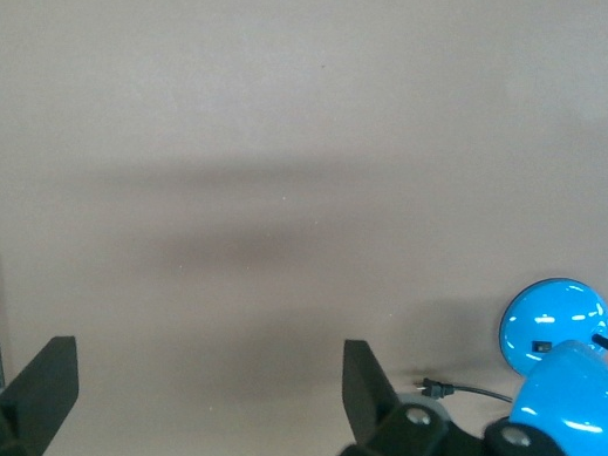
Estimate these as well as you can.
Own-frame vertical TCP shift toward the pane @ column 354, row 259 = not in frame
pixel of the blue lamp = column 559, row 353
